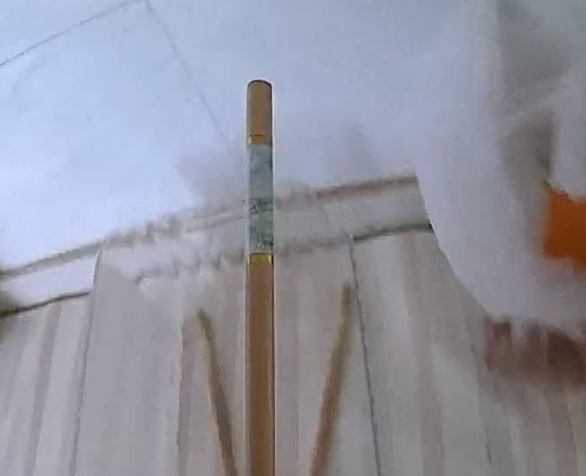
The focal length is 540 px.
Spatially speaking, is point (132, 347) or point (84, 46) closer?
point (84, 46)

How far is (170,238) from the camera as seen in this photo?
1.407ft

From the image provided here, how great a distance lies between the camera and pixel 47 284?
467 millimetres

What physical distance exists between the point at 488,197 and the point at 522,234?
0.028 meters

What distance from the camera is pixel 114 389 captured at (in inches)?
15.90

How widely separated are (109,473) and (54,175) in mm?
229

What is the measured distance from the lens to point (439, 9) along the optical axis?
0.920 feet

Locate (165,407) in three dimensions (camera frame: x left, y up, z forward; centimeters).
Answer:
(9.5, -12.4, 37.9)

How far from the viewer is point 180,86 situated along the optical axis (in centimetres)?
32.6

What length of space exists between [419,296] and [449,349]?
0.047 m

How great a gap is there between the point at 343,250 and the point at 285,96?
0.138 m

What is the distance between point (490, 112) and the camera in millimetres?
267

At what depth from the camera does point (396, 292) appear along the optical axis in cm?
38.7

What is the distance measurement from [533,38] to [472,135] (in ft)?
0.264

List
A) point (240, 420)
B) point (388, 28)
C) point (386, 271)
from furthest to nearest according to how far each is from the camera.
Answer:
point (386, 271) → point (240, 420) → point (388, 28)

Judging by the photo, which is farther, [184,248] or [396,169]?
[184,248]

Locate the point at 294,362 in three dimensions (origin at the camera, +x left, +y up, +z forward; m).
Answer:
(-0.001, -0.087, 0.373)

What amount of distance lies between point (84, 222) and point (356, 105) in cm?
23.3

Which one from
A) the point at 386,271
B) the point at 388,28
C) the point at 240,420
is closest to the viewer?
the point at 388,28

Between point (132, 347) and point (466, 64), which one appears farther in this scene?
point (132, 347)

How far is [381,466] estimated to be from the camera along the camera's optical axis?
313 mm

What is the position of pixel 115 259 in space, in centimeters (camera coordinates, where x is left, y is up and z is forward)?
(14.8, -1.4, 44.2)

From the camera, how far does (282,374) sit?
1.214ft
